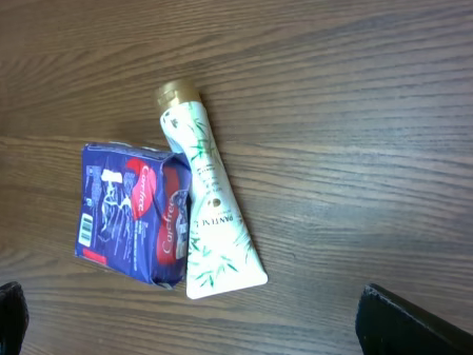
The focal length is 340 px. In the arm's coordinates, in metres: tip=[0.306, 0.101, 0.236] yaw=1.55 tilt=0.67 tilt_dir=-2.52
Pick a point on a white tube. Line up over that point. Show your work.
White tube: at (224, 271)
Going straight down, the gripper lands at: (303, 237)
Gap right in the image ~ -0.067 m
Gap up in the image ~ -0.031 m
Image right, in the arm's axes = (cos(yaw), sin(yaw)) = (cos(1.55), sin(1.55)) = (0.021, 1.000)
Image up, in the arm's axes = (-sin(yaw), cos(yaw)) = (-1.000, 0.021)
Move = gap right * image right + gap up * image up = -0.067 * (0.021, 1.000) + (-0.031) * (-1.000, 0.021) = (0.030, -0.068) m
New position = tip + move = (0.306, 0.101) + (0.030, -0.068) = (0.336, 0.033) m
Distance to move = sqrt(0.030**2 + (-0.068)**2) = 0.074 m
Lined up to begin with (within 0.02 m)? 0.074 >= 0.02, so no
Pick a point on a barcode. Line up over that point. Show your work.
Barcode: at (85, 219)
Going straight down, the gripper lands at: (303, 237)
Gap right in the image ~ -0.213 m
Gap up in the image ~ 0.014 m
Image right, in the arm's axes = (cos(yaw), sin(yaw)) = (cos(1.55), sin(1.55)) = (0.021, 1.000)
Image up, in the arm's axes = (-sin(yaw), cos(yaw)) = (-1.000, 0.021)
Move = gap right * image right + gap up * image up = -0.213 * (0.021, 1.000) + 0.014 * (-1.000, 0.021) = (-0.018, -0.213) m
New position = tip + move = (0.306, 0.101) + (-0.018, -0.213) = (0.288, -0.112) m
Distance to move = sqrt((-0.018)**2 + (-0.213)**2) = 0.214 m
Lined up to begin with (within 0.02 m)? 0.214 >= 0.02, so no
